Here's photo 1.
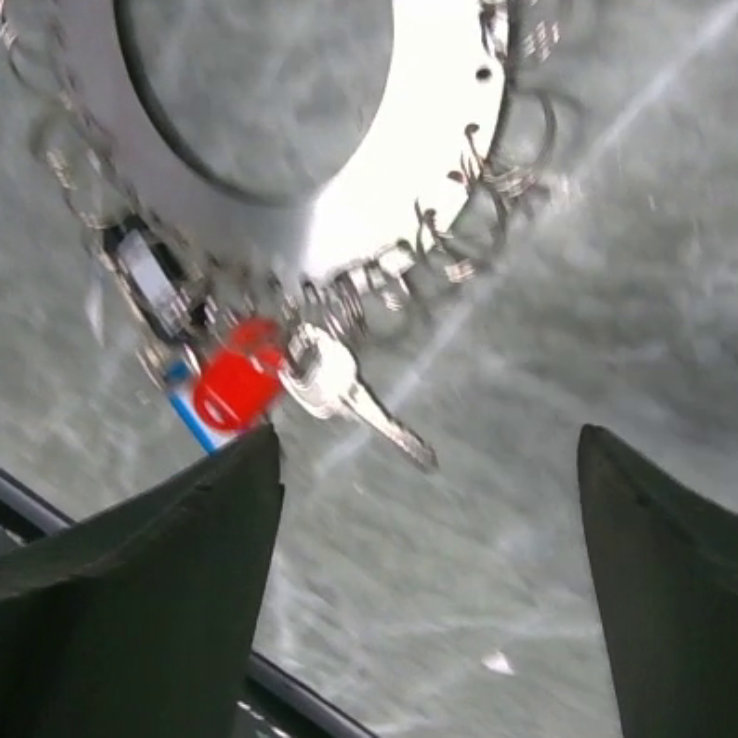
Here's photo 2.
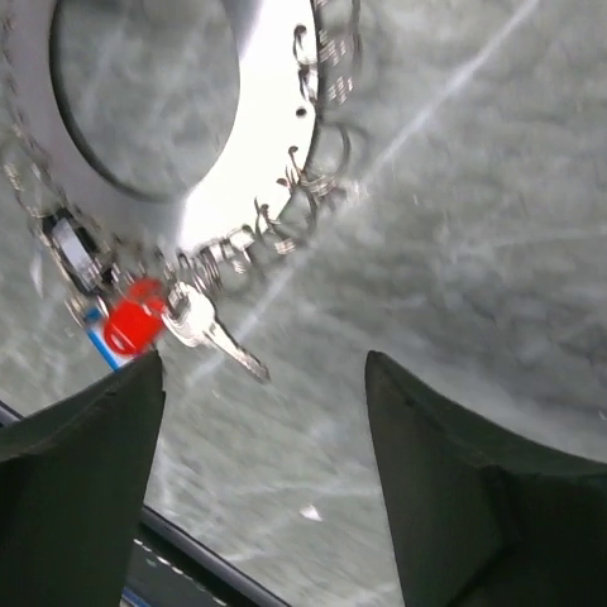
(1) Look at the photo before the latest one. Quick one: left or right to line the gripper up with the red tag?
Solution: left
